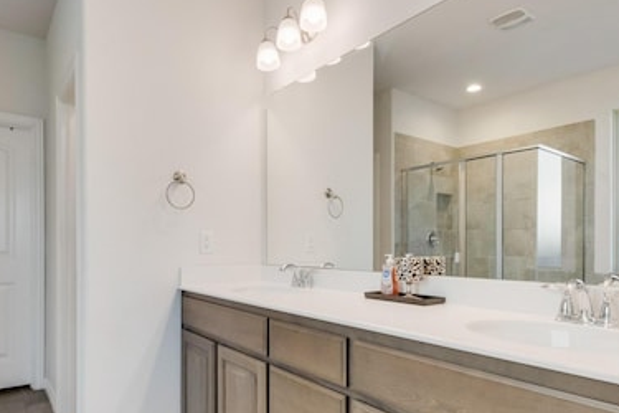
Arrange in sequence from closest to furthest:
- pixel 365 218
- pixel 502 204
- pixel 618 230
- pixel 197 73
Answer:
1. pixel 618 230
2. pixel 502 204
3. pixel 365 218
4. pixel 197 73

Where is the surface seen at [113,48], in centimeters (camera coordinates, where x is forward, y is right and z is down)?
(211, -92, -72)

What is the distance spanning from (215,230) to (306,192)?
0.53 m

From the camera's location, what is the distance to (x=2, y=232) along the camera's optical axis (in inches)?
119

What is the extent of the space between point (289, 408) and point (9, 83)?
309 cm

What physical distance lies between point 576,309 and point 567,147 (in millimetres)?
485

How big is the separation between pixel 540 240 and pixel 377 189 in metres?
0.72

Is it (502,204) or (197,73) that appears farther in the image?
(197,73)

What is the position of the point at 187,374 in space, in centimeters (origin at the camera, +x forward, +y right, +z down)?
(206, -60, 83)

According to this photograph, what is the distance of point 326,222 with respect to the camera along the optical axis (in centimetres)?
217

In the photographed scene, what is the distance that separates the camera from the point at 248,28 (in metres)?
2.62

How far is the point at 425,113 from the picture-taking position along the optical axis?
5.83ft

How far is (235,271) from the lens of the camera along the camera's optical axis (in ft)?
7.81

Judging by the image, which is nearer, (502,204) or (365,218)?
(502,204)

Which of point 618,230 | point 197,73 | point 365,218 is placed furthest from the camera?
point 197,73

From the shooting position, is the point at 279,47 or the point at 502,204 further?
the point at 279,47

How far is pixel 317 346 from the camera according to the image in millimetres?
1298

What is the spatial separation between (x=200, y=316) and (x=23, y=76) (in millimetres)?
2425

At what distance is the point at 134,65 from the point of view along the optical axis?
216 centimetres

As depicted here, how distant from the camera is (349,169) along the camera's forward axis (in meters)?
2.09

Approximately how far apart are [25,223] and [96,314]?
161 centimetres

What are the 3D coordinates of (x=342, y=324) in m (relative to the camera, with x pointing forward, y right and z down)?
(1.22, 0.09, 0.34)

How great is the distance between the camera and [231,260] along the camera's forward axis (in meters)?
2.39
